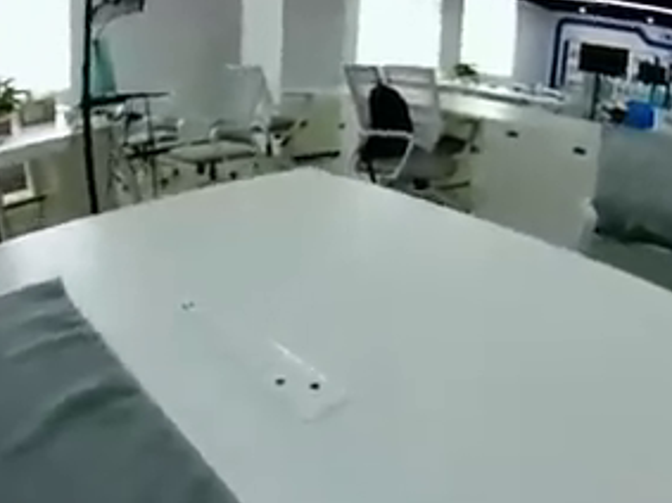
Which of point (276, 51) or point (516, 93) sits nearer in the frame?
point (276, 51)

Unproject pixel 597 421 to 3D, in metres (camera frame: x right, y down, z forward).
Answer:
(0.252, 0.157, 0.415)

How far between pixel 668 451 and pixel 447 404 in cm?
22.5

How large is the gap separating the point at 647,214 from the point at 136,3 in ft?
7.473

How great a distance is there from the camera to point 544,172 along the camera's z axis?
2516 mm

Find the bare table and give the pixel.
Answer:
(521, 380)

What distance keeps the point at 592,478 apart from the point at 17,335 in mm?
648

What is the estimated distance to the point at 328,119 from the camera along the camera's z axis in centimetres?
449.7

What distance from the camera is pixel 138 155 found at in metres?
3.025

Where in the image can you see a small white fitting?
(295, 380)

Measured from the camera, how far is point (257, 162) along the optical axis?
4.109m

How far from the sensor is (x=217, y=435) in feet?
1.316

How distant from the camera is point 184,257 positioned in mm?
759

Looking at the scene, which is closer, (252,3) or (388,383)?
(388,383)

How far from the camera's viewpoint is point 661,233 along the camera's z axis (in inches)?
72.22

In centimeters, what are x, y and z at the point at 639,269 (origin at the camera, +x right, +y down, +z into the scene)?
(129.3, 4.0, 186.4)

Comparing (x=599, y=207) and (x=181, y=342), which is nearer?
(x=181, y=342)

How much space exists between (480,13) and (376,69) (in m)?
4.480

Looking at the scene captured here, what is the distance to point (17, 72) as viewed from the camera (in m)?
3.704
